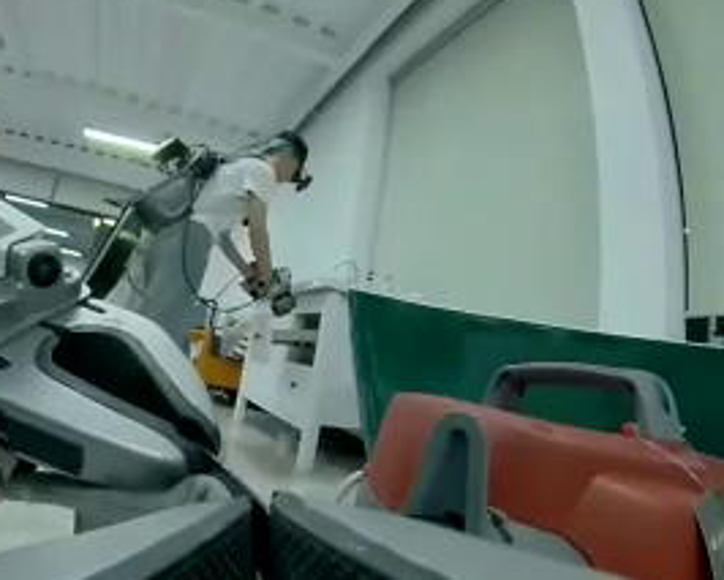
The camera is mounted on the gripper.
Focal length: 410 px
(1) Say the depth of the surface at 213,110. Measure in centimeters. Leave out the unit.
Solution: 398.9
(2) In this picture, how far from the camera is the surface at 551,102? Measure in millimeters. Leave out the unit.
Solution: 1683
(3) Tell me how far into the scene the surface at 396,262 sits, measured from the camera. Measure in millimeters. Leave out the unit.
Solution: 2392
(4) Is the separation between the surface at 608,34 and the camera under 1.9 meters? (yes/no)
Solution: Yes
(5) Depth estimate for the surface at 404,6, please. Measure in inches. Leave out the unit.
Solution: 92.1
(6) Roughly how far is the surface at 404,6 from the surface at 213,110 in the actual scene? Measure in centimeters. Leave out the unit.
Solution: 248.3
